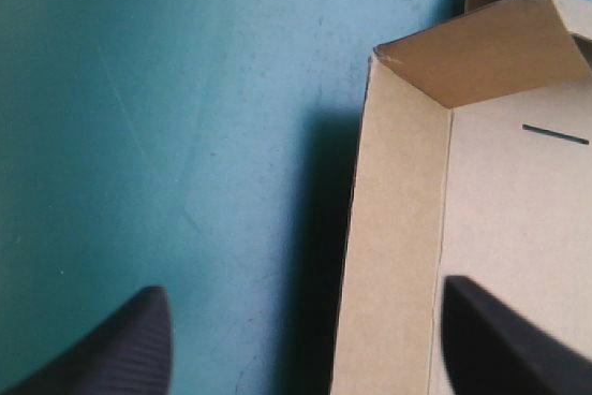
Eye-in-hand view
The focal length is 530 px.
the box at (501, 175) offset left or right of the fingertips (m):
right 0.140
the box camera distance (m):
0.369
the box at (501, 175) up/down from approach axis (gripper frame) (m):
down 0.056
